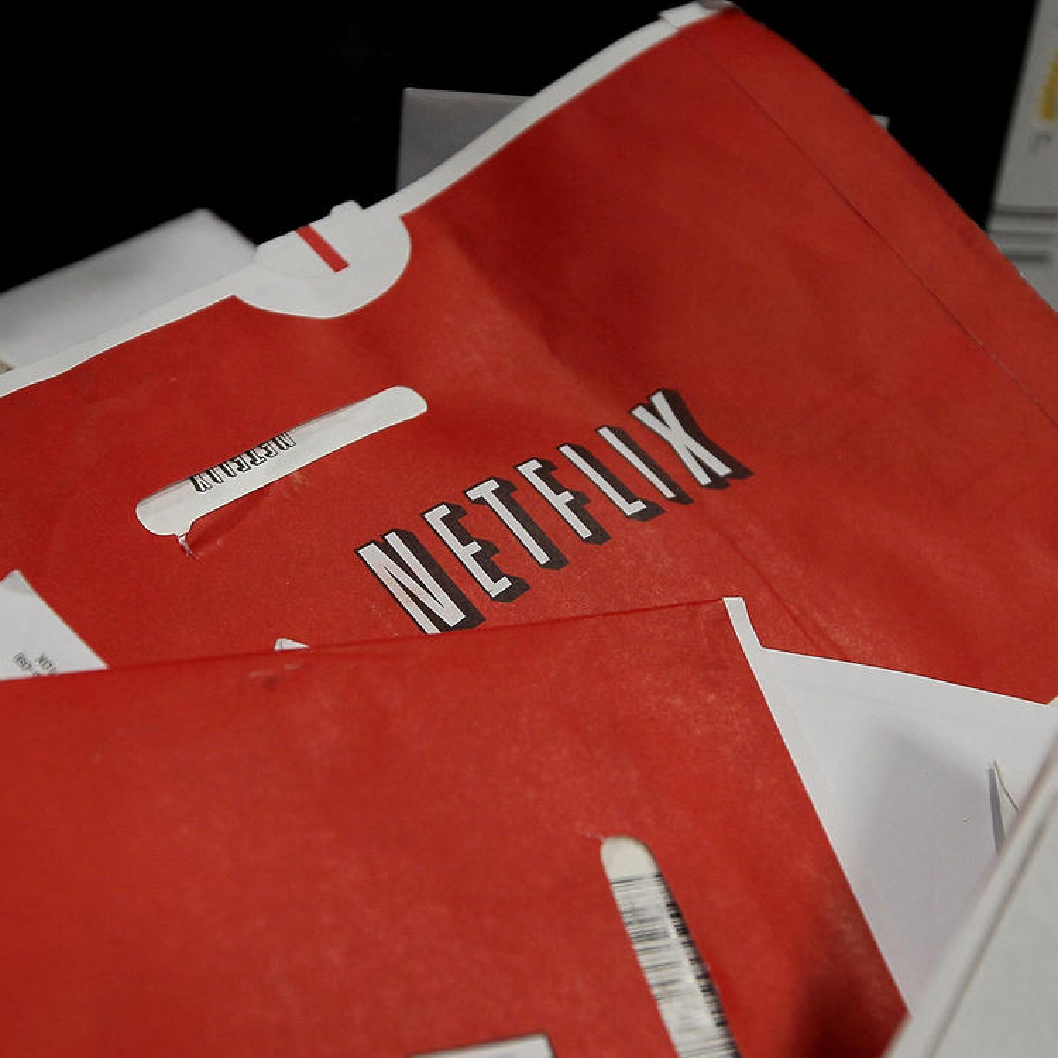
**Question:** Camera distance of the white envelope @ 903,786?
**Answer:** Roughly 32.4 cm.

